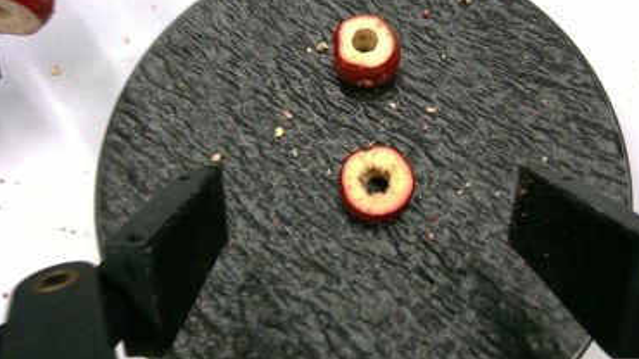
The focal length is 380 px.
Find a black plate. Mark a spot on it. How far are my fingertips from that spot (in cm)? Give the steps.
Where the fingertips would meet: at (364, 178), depth ≈ 11.2 cm
Black plate: at (334, 290), depth ≈ 14.4 cm
Forward = object depth − fingertip depth = 14.4 − 11.2 = 3.2 cm
Right of the fingertips ≈ -0.9 cm
Down from the fingertips ≈ 4.5 cm
Straight-line distance = √(forward² + right² + down²) = √(3.2² + (-0.9)² + 4.5²) = 5.6 cm
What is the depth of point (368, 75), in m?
0.16
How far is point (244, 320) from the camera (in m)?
0.14
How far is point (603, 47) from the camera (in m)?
0.18
